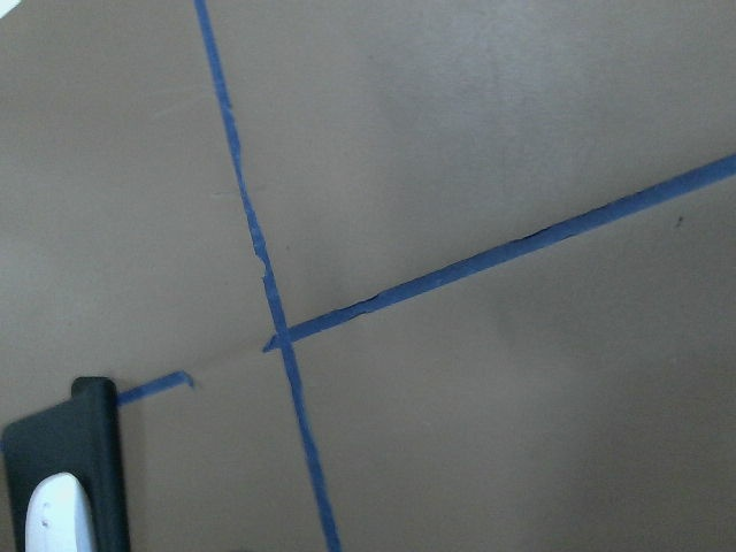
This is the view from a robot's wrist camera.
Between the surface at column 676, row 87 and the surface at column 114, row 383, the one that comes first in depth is the surface at column 676, row 87.
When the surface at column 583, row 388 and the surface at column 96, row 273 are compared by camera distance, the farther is the surface at column 96, row 273.
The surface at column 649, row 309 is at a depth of 279 mm.
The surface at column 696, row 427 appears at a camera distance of 265 mm.
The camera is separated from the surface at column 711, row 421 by 263 mm.
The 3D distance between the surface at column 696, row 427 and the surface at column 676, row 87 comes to 177 mm.
